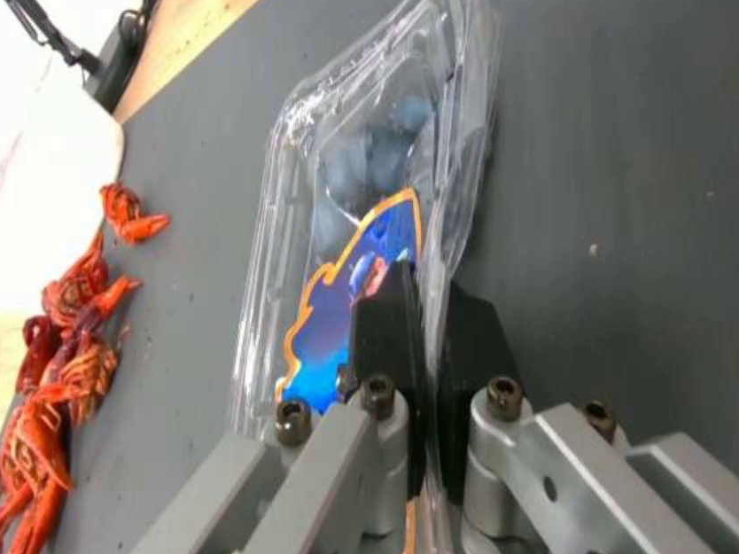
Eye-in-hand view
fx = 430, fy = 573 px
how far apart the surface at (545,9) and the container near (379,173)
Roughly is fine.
approx. 8 cm

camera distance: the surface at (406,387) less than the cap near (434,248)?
no cap visible

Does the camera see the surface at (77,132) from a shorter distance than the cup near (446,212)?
not found

